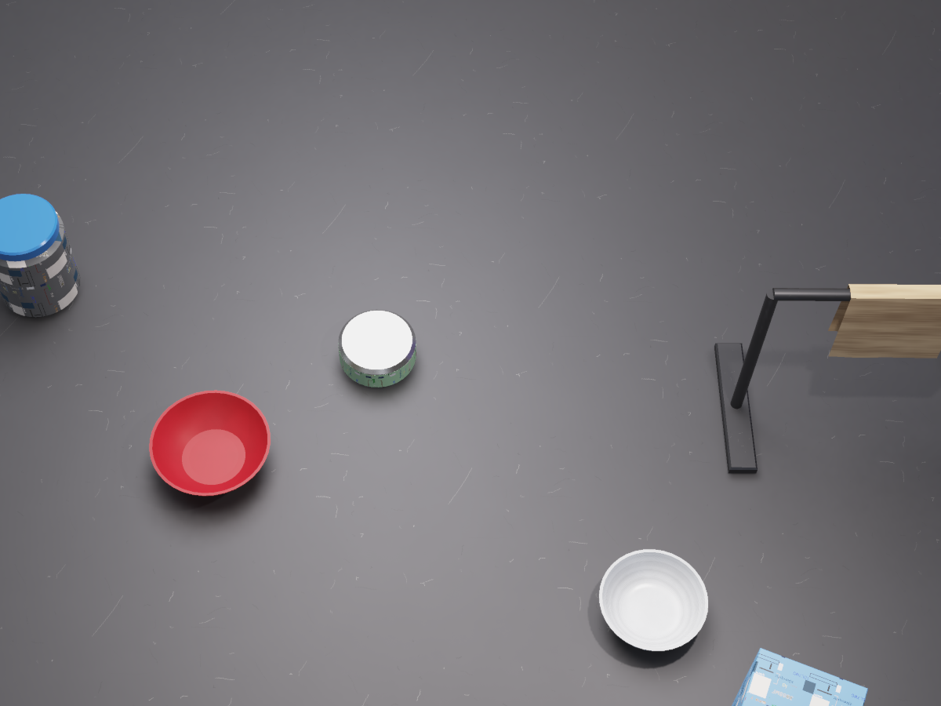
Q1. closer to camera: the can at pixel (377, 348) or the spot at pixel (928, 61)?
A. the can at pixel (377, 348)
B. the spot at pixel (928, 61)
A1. A

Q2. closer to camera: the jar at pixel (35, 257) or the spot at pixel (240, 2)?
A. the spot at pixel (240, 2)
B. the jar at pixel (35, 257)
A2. B

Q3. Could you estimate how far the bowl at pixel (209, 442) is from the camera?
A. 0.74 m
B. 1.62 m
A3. B

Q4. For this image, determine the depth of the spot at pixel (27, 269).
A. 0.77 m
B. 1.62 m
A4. B

